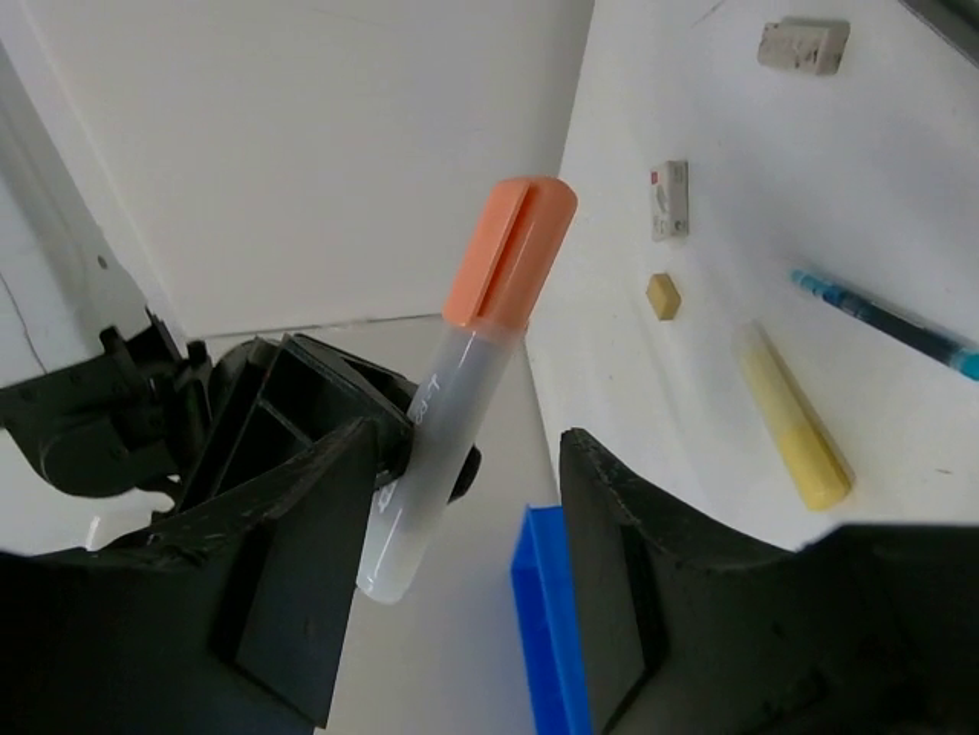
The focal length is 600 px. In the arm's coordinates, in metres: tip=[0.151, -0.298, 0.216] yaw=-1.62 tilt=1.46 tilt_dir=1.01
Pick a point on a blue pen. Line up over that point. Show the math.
Blue pen: at (926, 340)
Going straight down, the gripper lands at: (465, 440)
Offset right in the image ≈ -0.072 m (as if seen from straight overhead; perspective puts the point's pixel right of the landing spot)
Offset up in the image ≈ -0.005 m (as if seen from straight overhead; perspective puts the point's pixel above the landing spot)
Image right, in the arm's axes = (cos(yaw), sin(yaw)) = (cos(-1.62), sin(-1.62)) = (-0.049, -0.999)
Image up, in the arm's axes = (-sin(yaw), cos(yaw)) = (0.999, -0.049)
Move = offset right * image right + offset up * image up = -0.072 * (-0.049, -0.999) + (-0.005) * (0.999, -0.049) = (-0.001, 0.072) m
New position = tip + move = (0.151, -0.298) + (-0.001, 0.072) = (0.150, -0.226) m
Distance to move = sqrt((-0.001)^2 + 0.072^2) = 0.072 m
Lined up before the move (within 0.02 m)? 0.072 >= 0.02, so no
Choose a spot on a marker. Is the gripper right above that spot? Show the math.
Marker: at (528, 213)
Going straight down, the gripper lands at: (465, 440)
Offset right in the image ≈ -0.021 m (as if seen from straight overhead; perspective puts the point's pixel right of the landing spot)
Offset up in the image ≈ 0.052 m
Image right, in the arm's axes = (cos(yaw), sin(yaw)) = (cos(-1.62), sin(-1.62)) = (-0.049, -0.999)
Image up, in the arm's axes = (-sin(yaw), cos(yaw)) = (0.999, -0.049)
Move = offset right * image right + offset up * image up = -0.021 * (-0.049, -0.999) + 0.052 * (0.999, -0.049) = (0.053, 0.018) m
New position = tip + move = (0.151, -0.298) + (0.053, 0.018) = (0.204, -0.280) m
Distance to move = sqrt(0.053^2 + 0.018^2) = 0.056 m
Lined up (within 0.02 m)? 0.056 >= 0.02, so no
